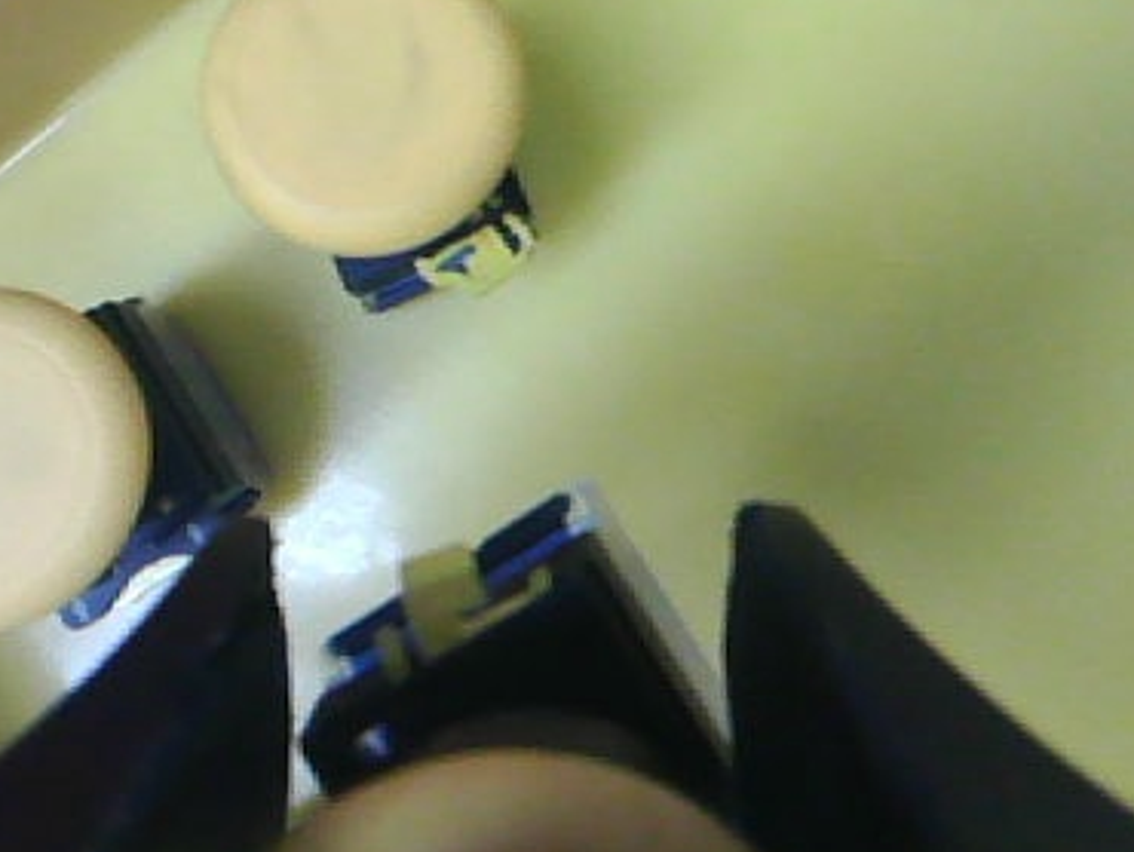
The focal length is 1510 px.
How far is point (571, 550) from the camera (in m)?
0.112
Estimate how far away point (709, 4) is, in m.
0.253
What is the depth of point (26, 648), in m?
0.241
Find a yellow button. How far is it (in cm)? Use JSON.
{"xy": [366, 78], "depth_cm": 17.7}
